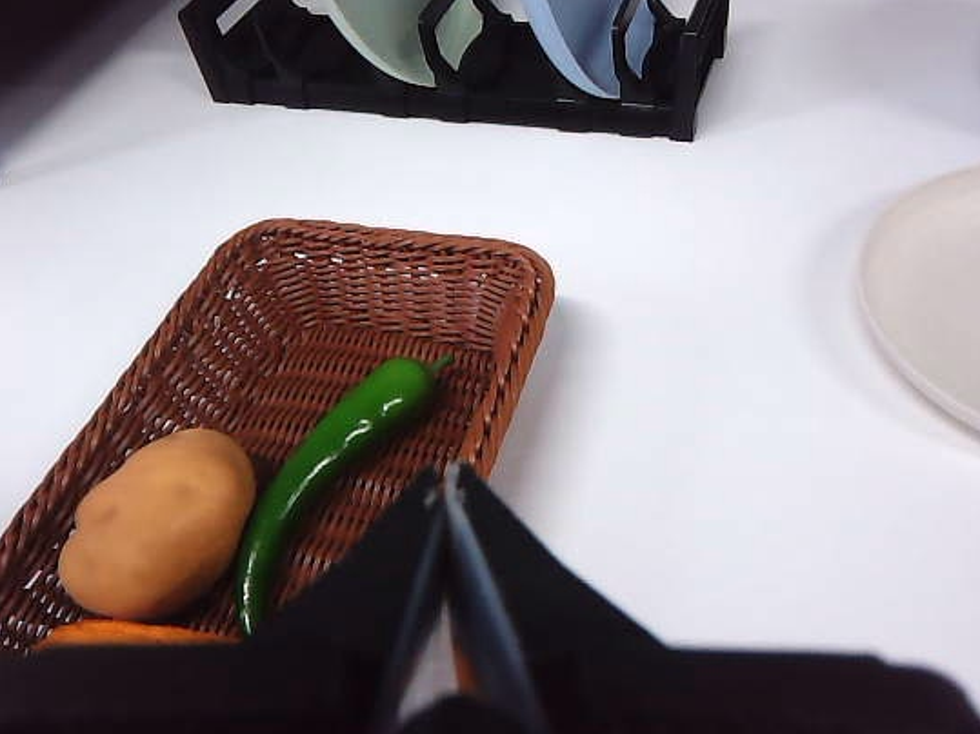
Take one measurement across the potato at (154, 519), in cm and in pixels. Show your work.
True size ≈ 6.5 cm
Edges: (114, 472), (210, 586)
Apparent size = √((210 − 114)² + (586 − 472)²) = 149 px
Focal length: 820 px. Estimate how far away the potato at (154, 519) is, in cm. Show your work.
Distance = focal length × true size / apparent size = 820 × 6.5 / 149 = 35.8 cm
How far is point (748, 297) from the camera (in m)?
0.46
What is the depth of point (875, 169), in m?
0.51
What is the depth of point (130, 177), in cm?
65.7
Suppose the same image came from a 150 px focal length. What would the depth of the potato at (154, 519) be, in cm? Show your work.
Distance = focal length × true size / apparent size = 150 × 6.5 / 149 = 6.5 cm
